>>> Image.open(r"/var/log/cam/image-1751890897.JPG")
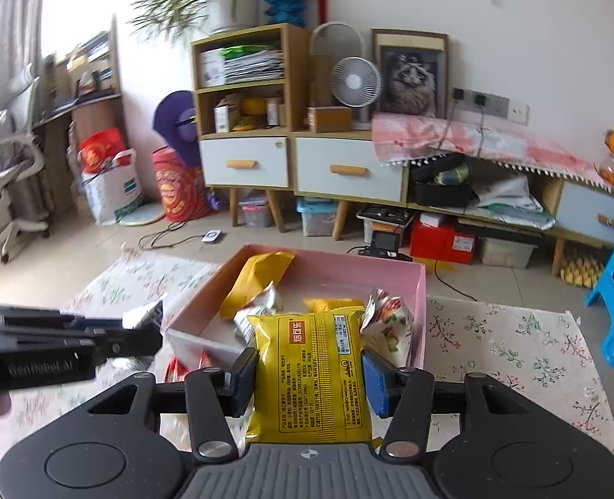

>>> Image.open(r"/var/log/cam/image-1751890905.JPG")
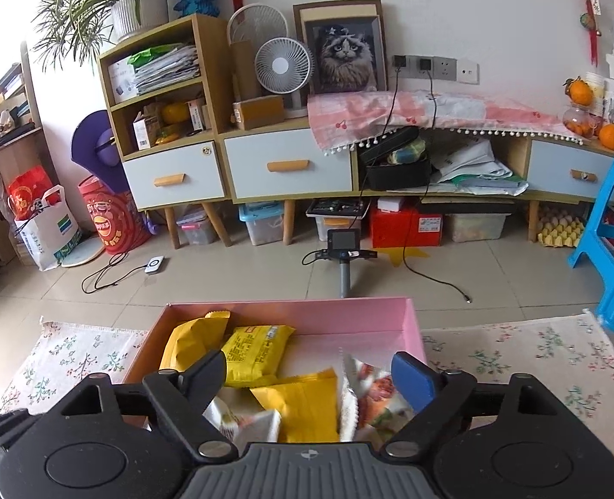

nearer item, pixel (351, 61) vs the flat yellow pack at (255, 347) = flat yellow pack at (255, 347)
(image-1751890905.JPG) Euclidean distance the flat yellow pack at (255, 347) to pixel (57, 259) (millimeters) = 1563
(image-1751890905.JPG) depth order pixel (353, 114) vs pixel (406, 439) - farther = pixel (353, 114)
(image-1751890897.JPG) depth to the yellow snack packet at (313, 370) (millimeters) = 111
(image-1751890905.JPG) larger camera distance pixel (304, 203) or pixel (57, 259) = pixel (57, 259)
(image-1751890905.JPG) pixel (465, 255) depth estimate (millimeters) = 927
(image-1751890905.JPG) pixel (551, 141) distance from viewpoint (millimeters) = 714
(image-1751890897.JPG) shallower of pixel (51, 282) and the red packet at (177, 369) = red packet at (177, 369)
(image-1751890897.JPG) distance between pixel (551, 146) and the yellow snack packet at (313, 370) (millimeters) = 1213
